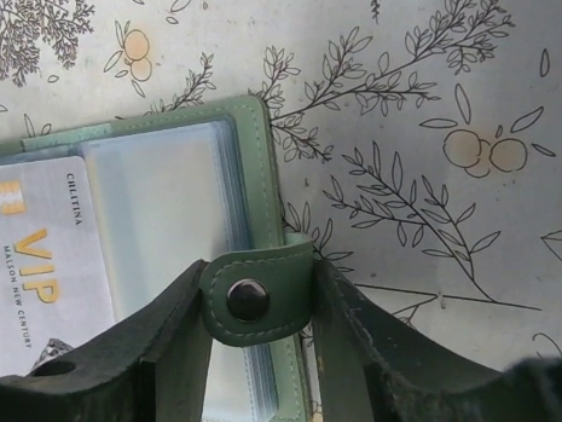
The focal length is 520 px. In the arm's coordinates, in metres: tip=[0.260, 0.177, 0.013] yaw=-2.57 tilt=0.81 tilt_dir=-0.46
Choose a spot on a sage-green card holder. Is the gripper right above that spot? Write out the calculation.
Sage-green card holder: pixel (151, 232)
Going straight down, the gripper lands at: (262, 272)
Offset right in the picture ≈ -0.040 m
Offset up in the picture ≈ 0.006 m
Picture right, in the arm's axes = (cos(yaw), sin(yaw)) = (cos(-2.57), sin(-2.57)) = (-0.841, -0.541)
Picture up, in the arm's axes = (-sin(yaw), cos(yaw)) = (0.541, -0.841)
Move = offset right × picture right + offset up × picture up = -0.040 × (-0.841, -0.541) + 0.006 × (0.541, -0.841) = (0.037, 0.017) m
Goal = tip + move = (0.260, 0.177) + (0.037, 0.017) = (0.297, 0.194) m
Distance to move = √(0.037² + 0.017²) = 0.041 m
Lined up (within 0.02 m)? 0.041 ≥ 0.02, so no
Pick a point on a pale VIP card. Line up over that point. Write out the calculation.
Pale VIP card: pixel (34, 304)
Going straight down, the gripper lands at: (262, 272)
Offset right in the picture ≈ -0.099 m
Offset up in the picture ≈ -0.028 m
Picture right, in the arm's axes = (cos(yaw), sin(yaw)) = (cos(-2.57), sin(-2.57)) = (-0.841, -0.541)
Picture up, in the arm's axes = (-sin(yaw), cos(yaw)) = (0.541, -0.841)
Move = offset right × picture right + offset up × picture up = -0.099 × (-0.841, -0.541) + (-0.028) × (0.541, -0.841) = (0.068, 0.077) m
Goal = tip + move = (0.260, 0.177) + (0.068, 0.077) = (0.328, 0.254) m
Distance to move = √(0.068² + 0.077²) = 0.103 m
Lined up before the move (within 0.02 m)? 0.103 ≥ 0.02, so no
